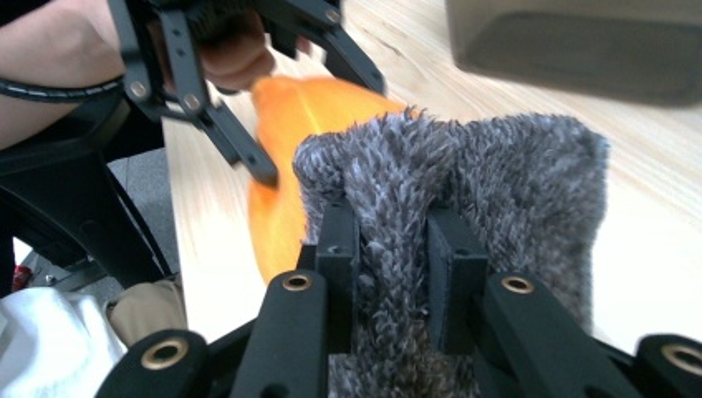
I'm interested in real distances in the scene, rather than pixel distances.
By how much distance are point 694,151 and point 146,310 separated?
1.439 ft

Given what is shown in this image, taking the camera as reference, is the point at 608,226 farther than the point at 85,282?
No

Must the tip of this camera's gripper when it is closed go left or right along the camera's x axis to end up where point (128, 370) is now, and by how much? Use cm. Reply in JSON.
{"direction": "left", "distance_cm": 4.1}

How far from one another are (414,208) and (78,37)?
0.921ft

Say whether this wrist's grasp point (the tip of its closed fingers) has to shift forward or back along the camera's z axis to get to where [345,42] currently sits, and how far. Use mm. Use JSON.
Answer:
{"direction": "forward", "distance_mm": 56}

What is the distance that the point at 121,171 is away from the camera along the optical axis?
1.572 meters

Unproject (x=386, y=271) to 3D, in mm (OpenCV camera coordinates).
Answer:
(8, 17, 83)

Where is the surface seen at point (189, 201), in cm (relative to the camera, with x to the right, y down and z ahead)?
(-13.6, 0.2, 30.4)

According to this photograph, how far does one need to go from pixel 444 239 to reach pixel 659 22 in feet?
1.244

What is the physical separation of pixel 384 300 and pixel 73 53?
0.292m

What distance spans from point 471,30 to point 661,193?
0.669 feet

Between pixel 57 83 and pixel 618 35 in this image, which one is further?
pixel 618 35

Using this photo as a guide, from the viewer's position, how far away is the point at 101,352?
0.284m

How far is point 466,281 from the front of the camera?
2.82 inches

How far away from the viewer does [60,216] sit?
1.336 feet

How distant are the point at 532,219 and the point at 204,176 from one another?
0.951 feet

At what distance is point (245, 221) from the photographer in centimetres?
27.4

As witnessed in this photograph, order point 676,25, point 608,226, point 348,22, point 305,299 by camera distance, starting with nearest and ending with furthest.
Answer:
1. point 305,299
2. point 608,226
3. point 676,25
4. point 348,22

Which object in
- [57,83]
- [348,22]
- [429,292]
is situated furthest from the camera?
[348,22]

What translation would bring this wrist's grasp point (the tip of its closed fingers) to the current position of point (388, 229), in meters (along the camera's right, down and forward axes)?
(0.000, 0.001, -0.028)

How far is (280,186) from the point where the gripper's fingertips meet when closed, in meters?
0.046

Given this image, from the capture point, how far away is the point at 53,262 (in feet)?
4.048

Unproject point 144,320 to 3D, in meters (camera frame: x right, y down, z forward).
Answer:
(-0.186, 0.110, 0.322)

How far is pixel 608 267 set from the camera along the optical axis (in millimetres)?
191

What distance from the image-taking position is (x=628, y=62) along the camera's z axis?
0.288 metres

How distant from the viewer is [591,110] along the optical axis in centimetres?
26.7
